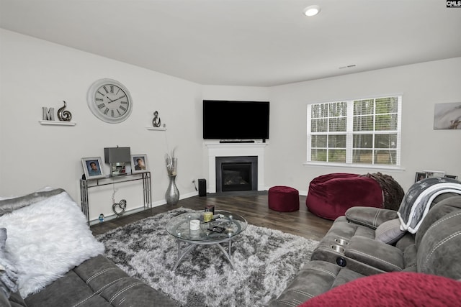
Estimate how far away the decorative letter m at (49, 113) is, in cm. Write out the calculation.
Edges: (48, 107), (48, 120)
Physical span ≈ 17.8 cm
Span in pixels = 120 − 107 = 13 px
Focal length ≈ 230 px
Depth = focal length × physical span ÷ span in pixels = 230 × 17.8 ÷ 13 = 314.9 cm
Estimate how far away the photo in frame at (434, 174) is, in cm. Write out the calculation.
Edges: (425, 174), (445, 173)
Physical span ≈ 34.5 cm
Span in pixels = √((445 − 425)² + (174 − 173)²) = 20 px
Depth = focal length × physical span ÷ span in pixels = 230 × 34.5 ÷ 20 = 396.8 cm
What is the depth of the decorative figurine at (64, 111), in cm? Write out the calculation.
Edges: (64, 100), (64, 121)
Physical span ≈ 29.4 cm
Span in pixels = 121 − 100 = 21 px
Depth = focal length × physical span ÷ span in pixels = 230 × 29.4 ÷ 21 = 322.0 cm
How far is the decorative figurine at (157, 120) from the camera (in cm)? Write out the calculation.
Edges: (156, 110), (156, 127)
Physical span ≈ 32.6 cm
Span in pixels = 127 − 110 = 17 px
Depth = focal length × physical span ÷ span in pixels = 230 × 32.6 ÷ 17 = 441.1 cm
